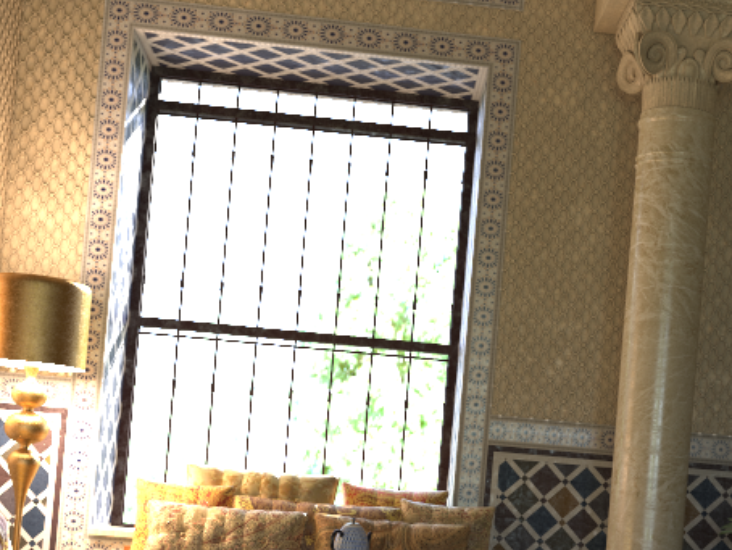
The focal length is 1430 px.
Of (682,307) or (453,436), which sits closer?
(682,307)

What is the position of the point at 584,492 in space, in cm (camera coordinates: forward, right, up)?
(1124, 174, -173)

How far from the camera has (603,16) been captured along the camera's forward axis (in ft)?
37.6

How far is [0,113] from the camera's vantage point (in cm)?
1138

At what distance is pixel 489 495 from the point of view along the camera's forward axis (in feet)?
36.9

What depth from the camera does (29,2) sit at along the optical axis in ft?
38.9

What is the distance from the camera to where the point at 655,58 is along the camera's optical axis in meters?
10.9

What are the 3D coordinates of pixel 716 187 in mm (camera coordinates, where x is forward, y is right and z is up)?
(11641, 2858, 715)

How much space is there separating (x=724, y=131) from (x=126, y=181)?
4859 mm

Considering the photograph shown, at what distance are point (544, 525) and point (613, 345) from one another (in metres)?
1.55

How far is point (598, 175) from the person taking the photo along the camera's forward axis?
38.2 ft

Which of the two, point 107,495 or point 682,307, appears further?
point 107,495

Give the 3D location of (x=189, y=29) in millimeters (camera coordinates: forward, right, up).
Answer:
(11833, -1368, 1898)

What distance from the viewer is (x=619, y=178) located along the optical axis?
38.2 feet

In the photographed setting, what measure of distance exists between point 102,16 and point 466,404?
4.17 m

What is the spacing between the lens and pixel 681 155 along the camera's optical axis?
10731 mm

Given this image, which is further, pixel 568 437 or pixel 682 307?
pixel 568 437

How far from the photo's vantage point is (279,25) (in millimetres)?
11838

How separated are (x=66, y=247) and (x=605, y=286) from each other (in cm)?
426

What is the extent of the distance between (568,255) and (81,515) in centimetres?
436

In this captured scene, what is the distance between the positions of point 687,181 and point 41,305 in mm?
4776
